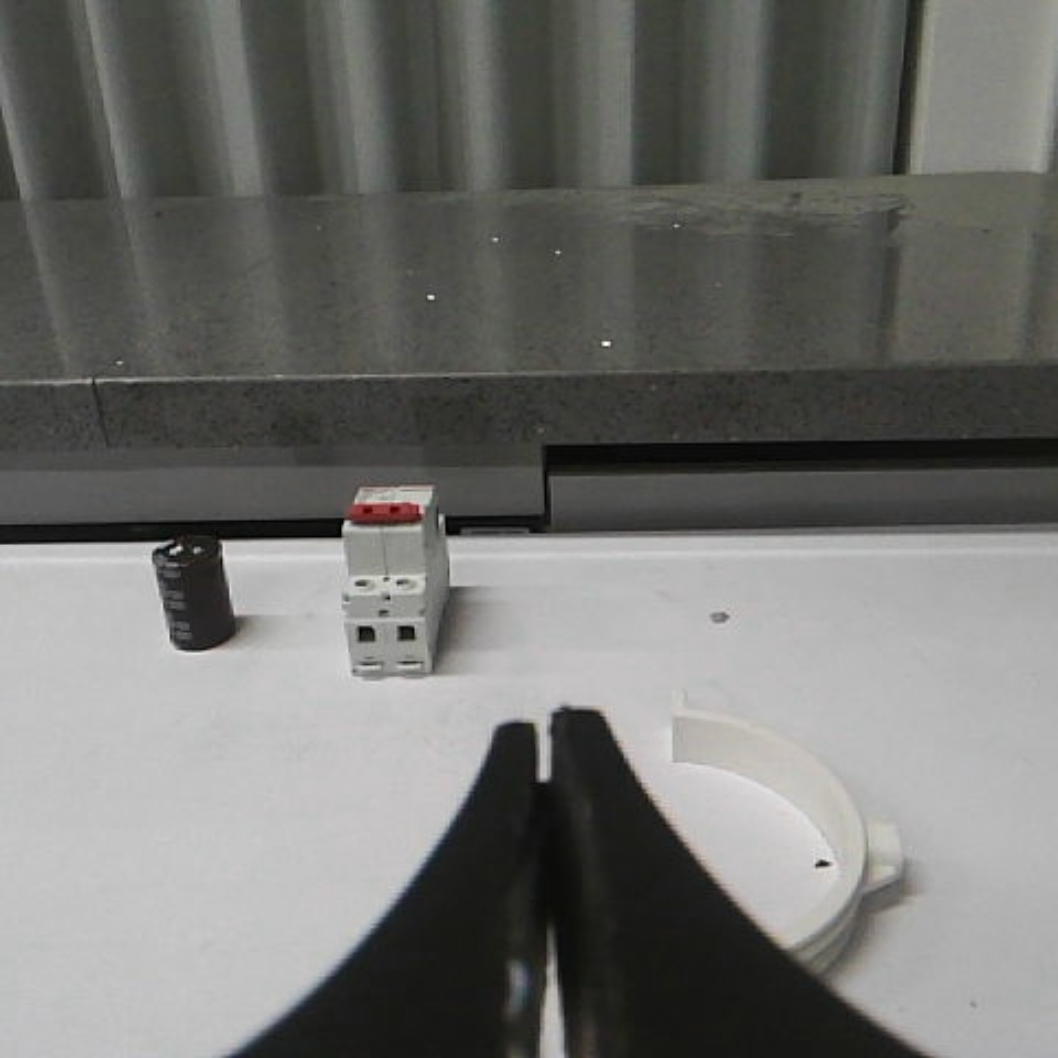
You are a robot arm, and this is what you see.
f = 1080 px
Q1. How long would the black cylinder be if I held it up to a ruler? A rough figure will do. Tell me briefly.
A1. Physically, the black cylinder is about 53 mm in length.

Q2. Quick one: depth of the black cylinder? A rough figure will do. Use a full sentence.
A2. The black cylinder has a depth from the camera of 490 mm.

